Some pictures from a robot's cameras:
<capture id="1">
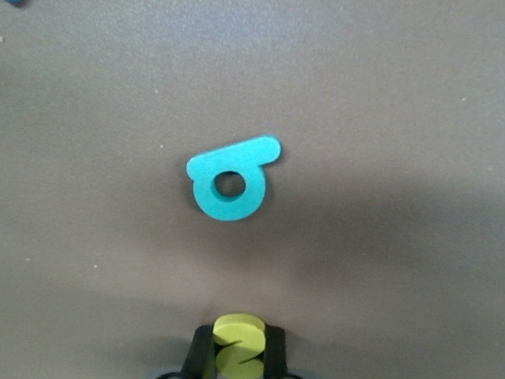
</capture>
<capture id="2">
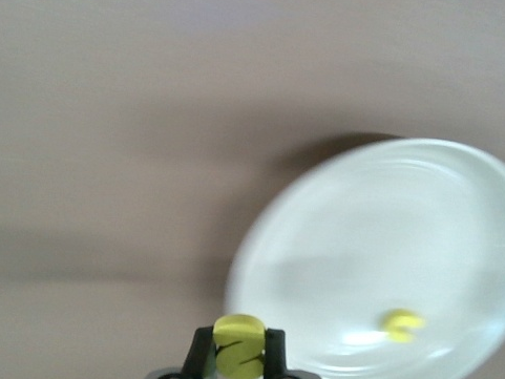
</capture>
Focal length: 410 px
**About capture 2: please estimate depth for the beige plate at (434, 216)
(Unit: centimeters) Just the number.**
25.0

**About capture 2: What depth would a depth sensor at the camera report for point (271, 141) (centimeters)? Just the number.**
22.8

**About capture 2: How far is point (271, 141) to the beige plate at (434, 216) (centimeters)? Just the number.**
11.5

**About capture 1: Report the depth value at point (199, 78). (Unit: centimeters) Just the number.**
13.8

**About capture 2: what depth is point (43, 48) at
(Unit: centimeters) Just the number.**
19.9

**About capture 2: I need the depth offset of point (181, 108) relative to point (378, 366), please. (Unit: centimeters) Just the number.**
-7.0

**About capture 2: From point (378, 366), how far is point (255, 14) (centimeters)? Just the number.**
24.9

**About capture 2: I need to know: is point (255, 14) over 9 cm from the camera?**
yes

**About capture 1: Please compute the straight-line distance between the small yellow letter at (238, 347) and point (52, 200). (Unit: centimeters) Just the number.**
8.7

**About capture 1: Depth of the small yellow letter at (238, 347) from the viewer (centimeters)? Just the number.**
14.9

